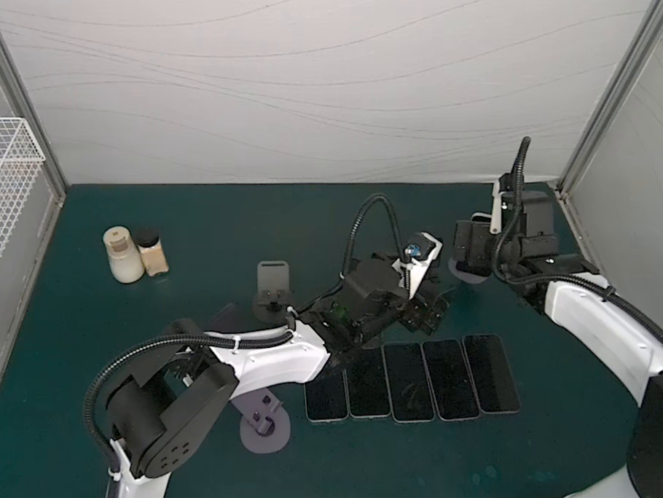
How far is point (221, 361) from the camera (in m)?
0.522
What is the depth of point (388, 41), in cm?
97.6
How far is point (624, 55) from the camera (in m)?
1.024
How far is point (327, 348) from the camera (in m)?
0.651
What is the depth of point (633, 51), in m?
1.001
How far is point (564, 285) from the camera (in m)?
0.616
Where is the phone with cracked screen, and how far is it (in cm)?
(446, 363), 95.3 cm
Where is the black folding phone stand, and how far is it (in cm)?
(362, 280), 67.6 cm
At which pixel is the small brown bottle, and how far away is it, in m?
(150, 246), 1.010 m
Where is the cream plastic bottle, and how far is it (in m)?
(127, 265), 1.053 m
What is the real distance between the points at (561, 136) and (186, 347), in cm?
101.4
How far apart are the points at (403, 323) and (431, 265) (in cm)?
10.4
